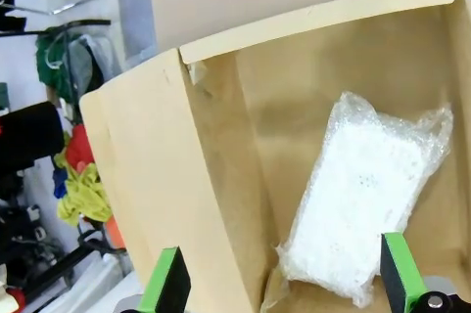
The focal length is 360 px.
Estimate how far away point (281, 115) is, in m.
0.308
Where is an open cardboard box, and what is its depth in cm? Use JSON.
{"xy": [178, 193], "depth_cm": 27.9}
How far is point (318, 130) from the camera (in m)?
0.302
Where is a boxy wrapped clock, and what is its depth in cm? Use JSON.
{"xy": [358, 197], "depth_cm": 25.0}
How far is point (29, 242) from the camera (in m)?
1.848
